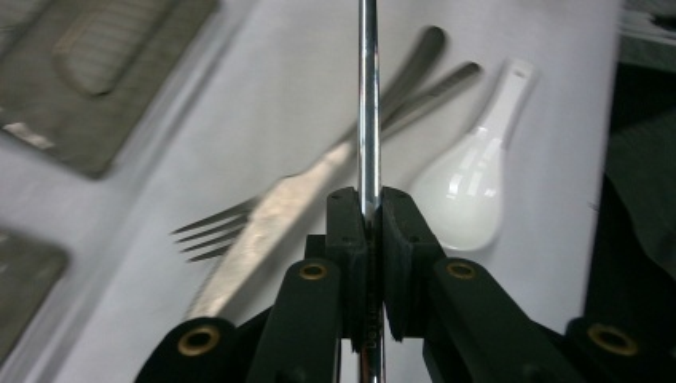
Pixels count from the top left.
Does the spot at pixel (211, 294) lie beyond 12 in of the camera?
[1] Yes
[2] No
2
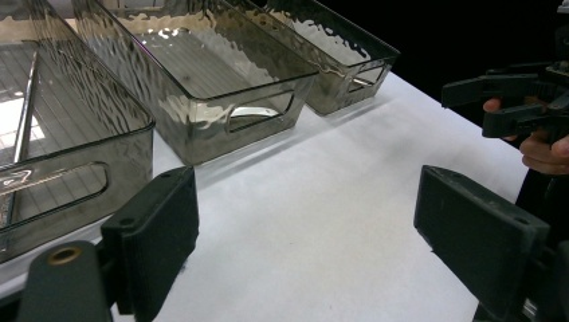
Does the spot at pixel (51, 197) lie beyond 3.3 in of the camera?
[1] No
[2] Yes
2
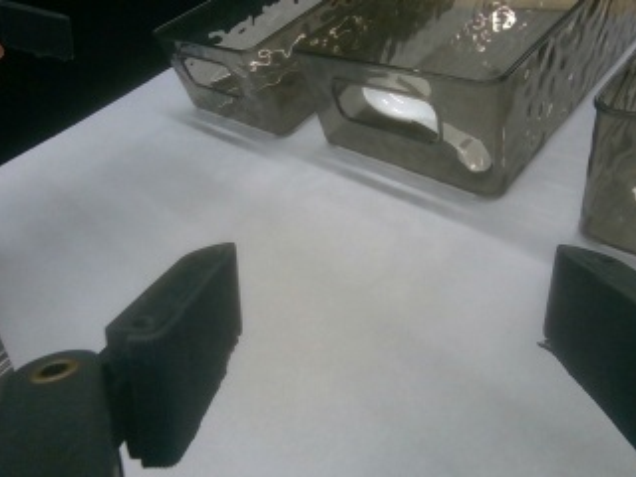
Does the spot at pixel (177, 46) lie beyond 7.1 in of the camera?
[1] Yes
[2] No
1
